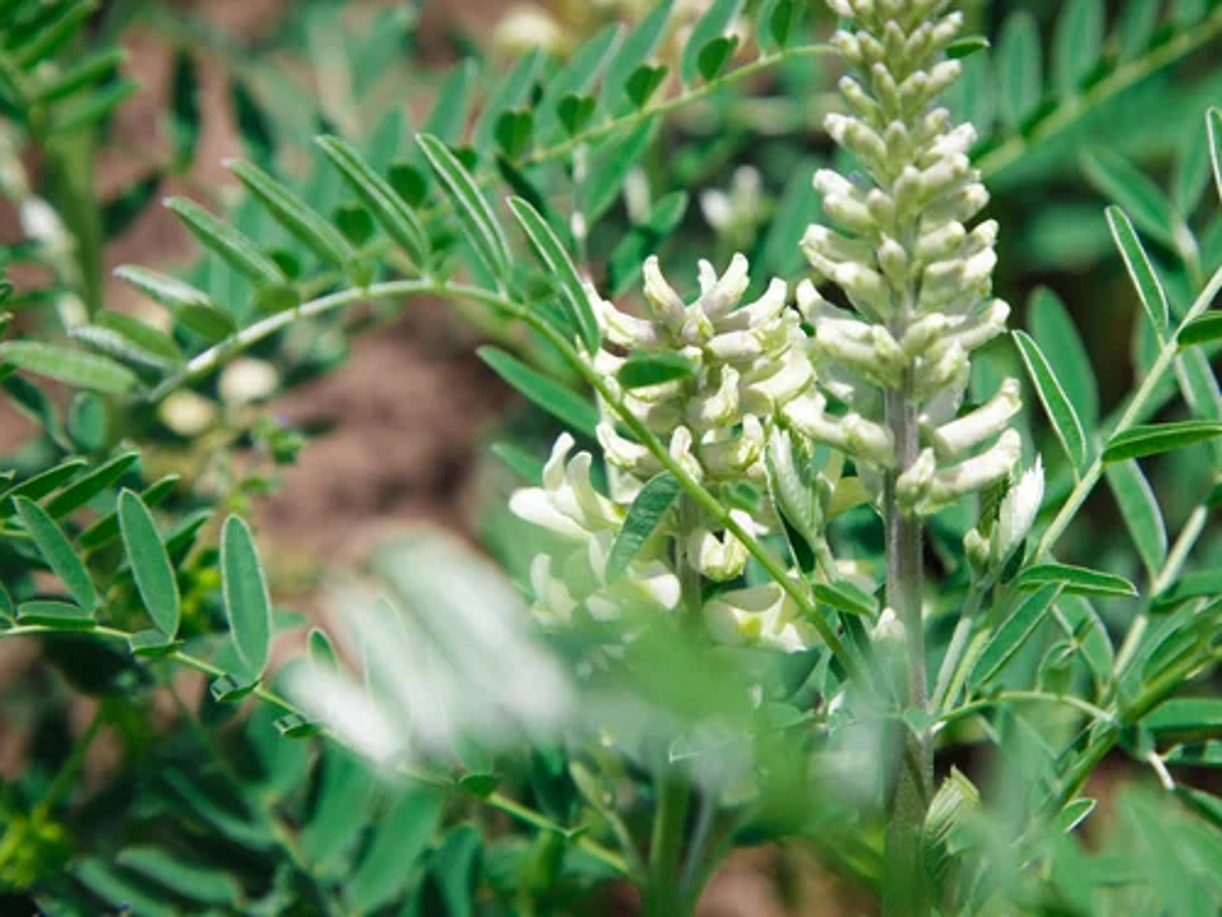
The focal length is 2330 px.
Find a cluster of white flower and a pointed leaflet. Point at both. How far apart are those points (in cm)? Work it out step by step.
Cluster of white flower: at (697, 443), depth ≈ 30.3 cm
Pointed leaflet: at (245, 600), depth ≈ 31.8 cm
Gap in the image plane ≈ 6.6 cm
Depth gap = 31.8 - 30.3 = 1.5 cm
Distance = √(gap in the image plane² + depth gap²) = √(6.6² + 1.5²) = 6.8 cm
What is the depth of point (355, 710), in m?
0.32
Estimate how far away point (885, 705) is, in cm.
29.2
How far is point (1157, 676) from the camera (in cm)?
30.7
